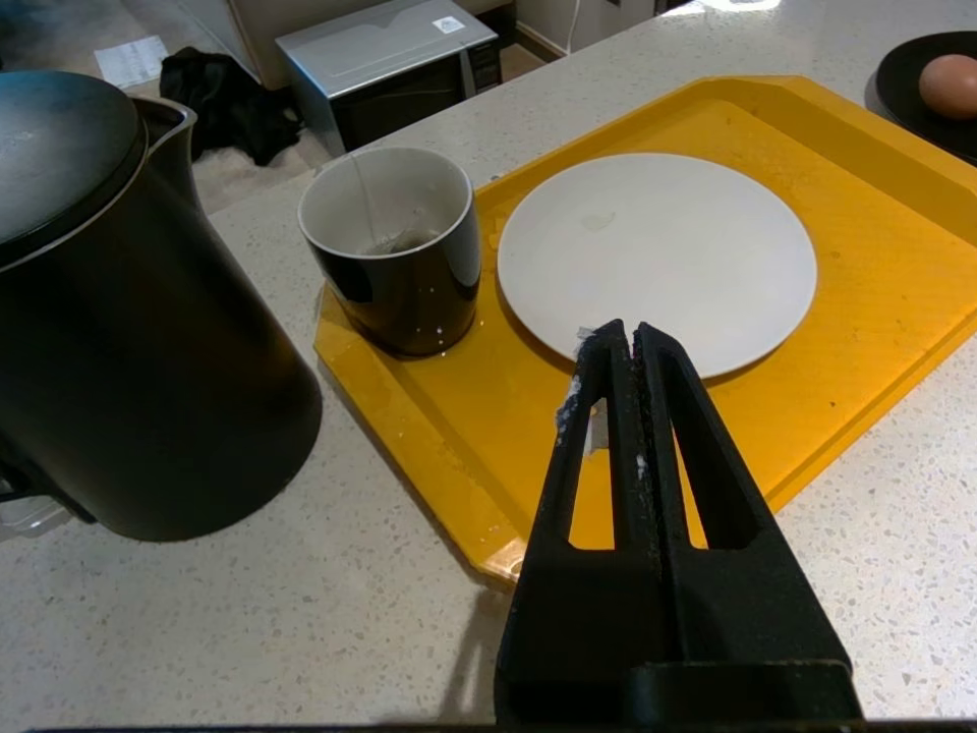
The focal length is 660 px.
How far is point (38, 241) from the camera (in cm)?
21.0
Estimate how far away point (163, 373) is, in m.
0.271
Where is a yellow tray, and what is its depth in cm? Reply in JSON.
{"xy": [922, 250], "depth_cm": 45.3}
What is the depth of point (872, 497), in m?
0.350
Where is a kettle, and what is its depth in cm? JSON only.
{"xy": [108, 362], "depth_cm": 25.2}
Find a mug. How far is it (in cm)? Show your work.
Location: (385, 212)
Endpoints: (378, 149), (405, 355)
Apparent span = √((405 − 378)² + (355 − 149)²) = 208 px
Physical span ≈ 11.6 cm
Depth = focal length × physical span / apparent span = 660 × 11.6 / 208 = 36.8 cm
